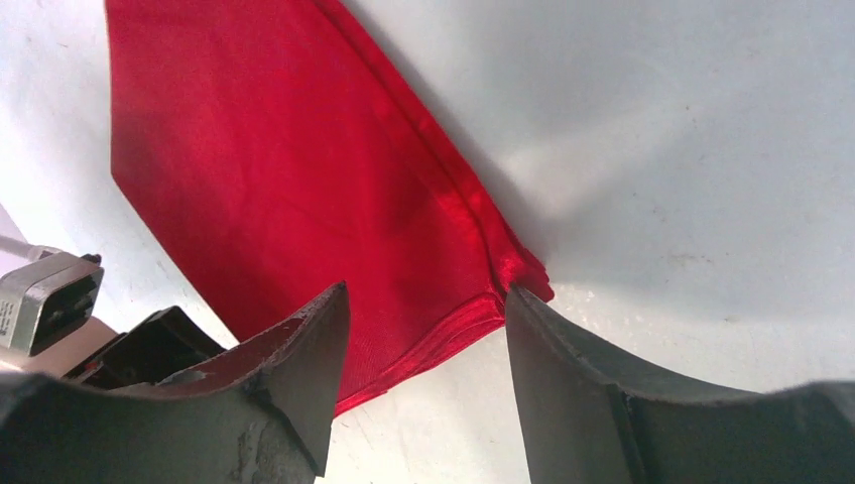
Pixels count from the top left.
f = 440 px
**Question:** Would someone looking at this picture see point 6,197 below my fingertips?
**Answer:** No.

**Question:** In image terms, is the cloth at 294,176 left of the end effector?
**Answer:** Yes

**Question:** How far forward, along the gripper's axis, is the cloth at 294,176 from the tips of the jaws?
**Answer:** Looks like 3 in.

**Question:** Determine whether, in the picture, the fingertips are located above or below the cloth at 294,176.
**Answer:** In the picture, the fingertips are below the cloth at 294,176.

